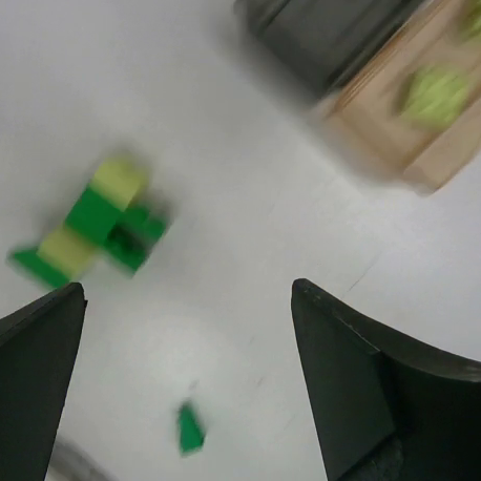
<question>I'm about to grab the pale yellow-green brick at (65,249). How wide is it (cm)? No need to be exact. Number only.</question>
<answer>3</answer>
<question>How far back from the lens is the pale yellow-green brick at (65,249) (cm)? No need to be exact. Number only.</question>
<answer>29</answer>
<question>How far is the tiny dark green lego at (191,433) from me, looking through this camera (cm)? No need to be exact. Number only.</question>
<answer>33</answer>
